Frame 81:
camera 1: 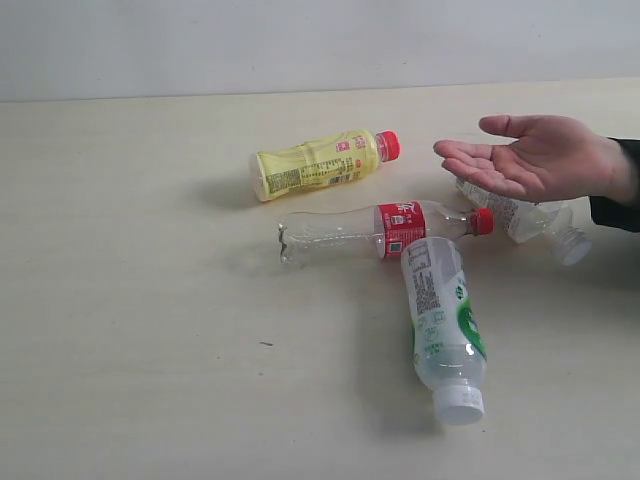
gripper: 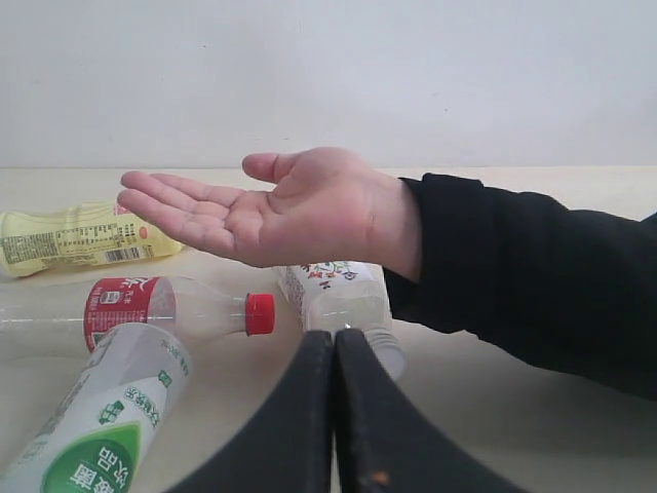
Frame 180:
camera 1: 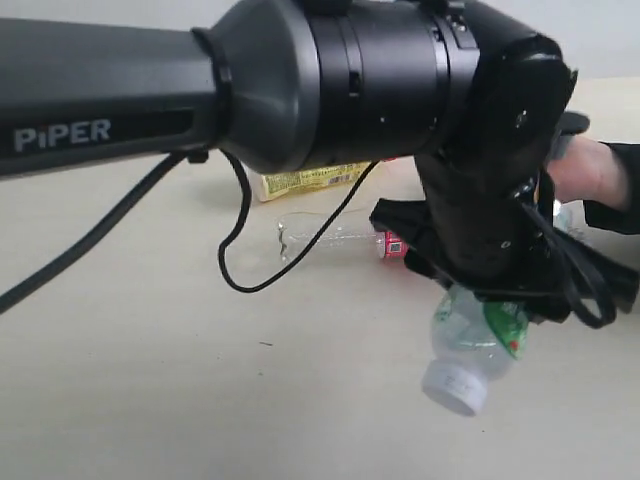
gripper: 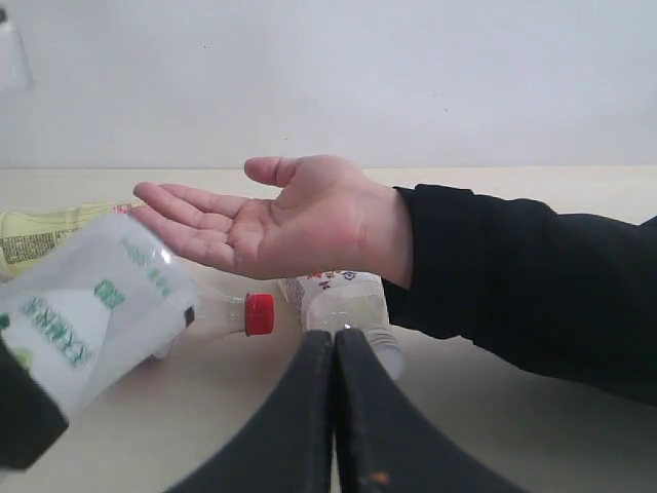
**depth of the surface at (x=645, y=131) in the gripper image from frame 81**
~64.3 centimeters

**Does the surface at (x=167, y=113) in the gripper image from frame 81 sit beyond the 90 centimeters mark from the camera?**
Nope

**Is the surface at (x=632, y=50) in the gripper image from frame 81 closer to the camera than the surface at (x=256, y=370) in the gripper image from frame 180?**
Nope

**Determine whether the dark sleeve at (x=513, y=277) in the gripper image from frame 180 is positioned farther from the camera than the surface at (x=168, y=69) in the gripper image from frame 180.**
Nope

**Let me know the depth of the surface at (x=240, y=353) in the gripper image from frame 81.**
~39.8 centimeters

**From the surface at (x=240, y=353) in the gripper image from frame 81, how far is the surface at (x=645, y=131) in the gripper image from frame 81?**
~57.2 centimeters

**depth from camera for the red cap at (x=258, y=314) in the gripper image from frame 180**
~36.1 centimeters

